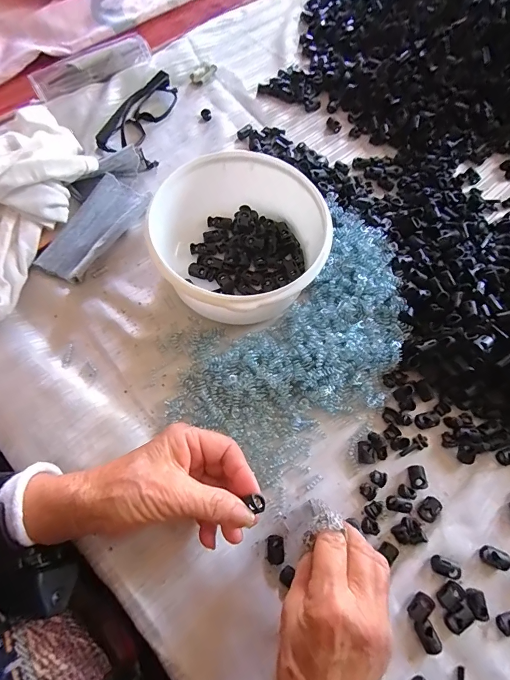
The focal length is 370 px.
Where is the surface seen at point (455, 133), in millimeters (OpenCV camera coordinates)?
(249, -257, 460)

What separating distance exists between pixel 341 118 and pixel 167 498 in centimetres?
48.4

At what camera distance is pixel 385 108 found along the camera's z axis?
0.462 m

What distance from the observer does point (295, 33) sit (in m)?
0.533

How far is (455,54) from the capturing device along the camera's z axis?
44.8cm

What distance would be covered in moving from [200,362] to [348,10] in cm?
55.1

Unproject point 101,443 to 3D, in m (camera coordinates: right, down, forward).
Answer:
(-0.132, 0.089, 0.314)

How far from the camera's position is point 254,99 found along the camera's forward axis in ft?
1.604

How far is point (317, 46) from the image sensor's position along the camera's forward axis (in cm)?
51.8

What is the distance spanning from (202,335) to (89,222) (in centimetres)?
18.1

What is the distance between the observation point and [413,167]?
0.438m

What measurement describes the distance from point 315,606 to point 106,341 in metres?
0.276

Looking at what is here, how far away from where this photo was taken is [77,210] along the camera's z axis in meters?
0.391

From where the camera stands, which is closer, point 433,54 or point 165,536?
point 165,536

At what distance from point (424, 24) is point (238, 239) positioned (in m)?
0.397

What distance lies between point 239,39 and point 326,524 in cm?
63.1

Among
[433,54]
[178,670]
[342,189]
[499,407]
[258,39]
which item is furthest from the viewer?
[258,39]

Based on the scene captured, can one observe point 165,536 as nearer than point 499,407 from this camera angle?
Yes

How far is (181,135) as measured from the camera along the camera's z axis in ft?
1.498

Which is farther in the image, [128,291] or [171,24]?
[171,24]

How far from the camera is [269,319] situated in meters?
0.364

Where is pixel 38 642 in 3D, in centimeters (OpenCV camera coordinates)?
(-15.1, 21.0, 25.3)

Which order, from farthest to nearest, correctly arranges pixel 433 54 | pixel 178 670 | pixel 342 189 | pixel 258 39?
pixel 258 39, pixel 433 54, pixel 342 189, pixel 178 670
